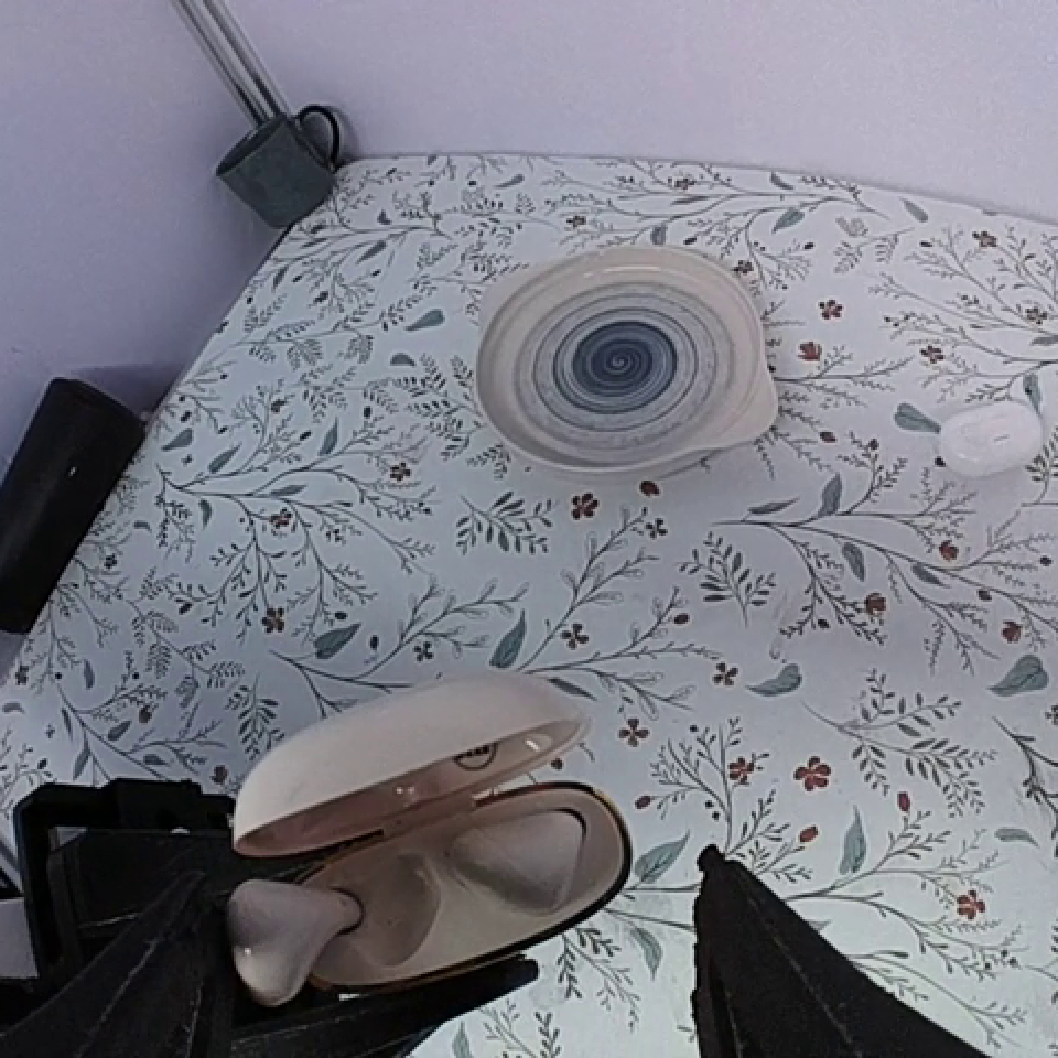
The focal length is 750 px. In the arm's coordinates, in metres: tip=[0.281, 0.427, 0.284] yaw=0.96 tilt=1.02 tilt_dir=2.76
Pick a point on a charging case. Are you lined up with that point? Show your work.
Charging case: at (395, 776)
Going straight down, the gripper lands at: (469, 911)
Offset right in the image ≈ -0.004 m
Offset up in the image ≈ 0.018 m
Image right, in the arm's axes = (cos(yaw), sin(yaw)) = (cos(0.96), sin(0.96)) = (0.574, 0.819)
Image up, in the arm's axes = (-sin(yaw), cos(yaw)) = (-0.819, 0.574)
Move = offset right × image right + offset up × image up = -0.004 × (0.574, 0.819) + 0.018 × (-0.819, 0.574) = (-0.017, 0.007) m
Goal = tip + move = (0.281, 0.427) + (-0.017, 0.007) = (0.264, 0.434) m
Length of the move = √((-0.017)² + 0.007²) = 0.018 m
Lined up (within 0.02 m)? 0.018 < 0.02, so yes
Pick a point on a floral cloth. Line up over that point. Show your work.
Floral cloth: at (856, 666)
Going straight down, the gripper lands at: (469, 911)
Offset right in the image ≈ 0.112 m
Offset up in the image ≈ 0.107 m
Image right, in the arm's axes = (cos(yaw), sin(yaw)) = (cos(0.96), sin(0.96)) = (0.574, 0.819)
Image up, in the arm's axes = (-sin(yaw), cos(yaw)) = (-0.819, 0.574)
Move = offset right × image right + offset up × image up = 0.112 × (0.574, 0.819) + 0.107 × (-0.819, 0.574) = (-0.023, 0.153) m
Goal = tip + move = (0.281, 0.427) + (-0.023, 0.153) = (0.258, 0.580) m
Length of the move = √((-0.023)² + 0.153²) = 0.155 m
Lined up already (within 0.02 m)? 0.155 ≥ 0.02, so no
